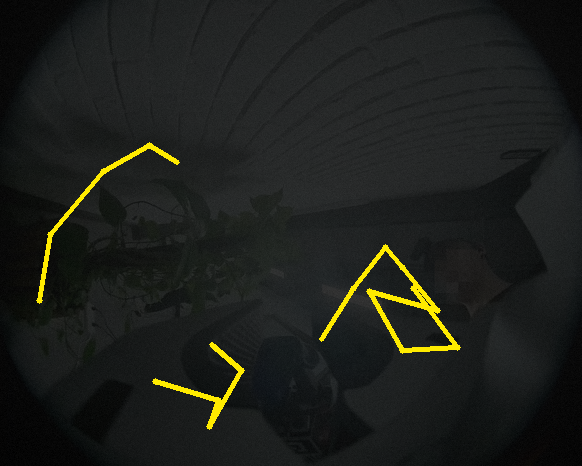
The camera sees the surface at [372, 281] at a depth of 7.5 ft.
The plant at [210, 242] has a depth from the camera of 2.1 ft.
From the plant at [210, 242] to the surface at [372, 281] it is 8.9 ft.
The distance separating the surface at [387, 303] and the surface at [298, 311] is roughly 8.1 ft.
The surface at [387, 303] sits 6.8 ft from the camera.
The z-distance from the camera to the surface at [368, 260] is 6.6 ft.
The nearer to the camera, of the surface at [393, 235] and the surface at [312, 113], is the surface at [312, 113].
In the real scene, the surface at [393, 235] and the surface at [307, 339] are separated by 9.1 ft, point to point.
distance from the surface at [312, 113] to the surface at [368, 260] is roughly 7.3 ft
